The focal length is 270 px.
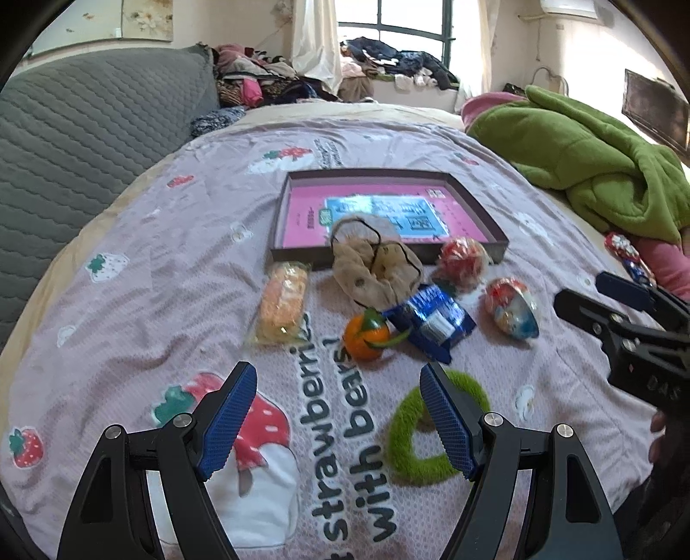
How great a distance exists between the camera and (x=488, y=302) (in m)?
0.229

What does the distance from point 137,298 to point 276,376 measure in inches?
8.21

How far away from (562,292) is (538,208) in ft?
1.512

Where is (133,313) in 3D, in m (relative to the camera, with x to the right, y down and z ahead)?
(-0.237, 0.020, 0.237)

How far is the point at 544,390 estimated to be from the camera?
0.177m

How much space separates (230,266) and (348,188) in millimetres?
250

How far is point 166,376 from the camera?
19.2cm

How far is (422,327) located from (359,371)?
0.061 m

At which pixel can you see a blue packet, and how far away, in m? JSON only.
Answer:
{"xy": [431, 321], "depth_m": 0.201}

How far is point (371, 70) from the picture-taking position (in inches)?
76.44

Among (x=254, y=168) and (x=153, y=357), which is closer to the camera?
(x=153, y=357)

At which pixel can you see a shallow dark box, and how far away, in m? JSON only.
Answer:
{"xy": [487, 224], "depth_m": 0.340}

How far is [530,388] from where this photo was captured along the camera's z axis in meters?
0.169

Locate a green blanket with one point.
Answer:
(595, 160)

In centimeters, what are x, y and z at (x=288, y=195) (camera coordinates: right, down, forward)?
(-8.4, -16.1, 40.2)

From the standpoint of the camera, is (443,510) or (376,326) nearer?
(443,510)

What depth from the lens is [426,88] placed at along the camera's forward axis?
207.6cm

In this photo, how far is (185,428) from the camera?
0.065 metres

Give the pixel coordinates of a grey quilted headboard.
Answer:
[86,125]

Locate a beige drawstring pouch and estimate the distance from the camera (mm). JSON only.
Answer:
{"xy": [375, 272], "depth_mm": 261}

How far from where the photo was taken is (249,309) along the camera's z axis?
252 millimetres

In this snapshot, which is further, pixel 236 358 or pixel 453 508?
pixel 236 358

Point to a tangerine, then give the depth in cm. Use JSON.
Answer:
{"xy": [367, 338], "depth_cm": 20.4}
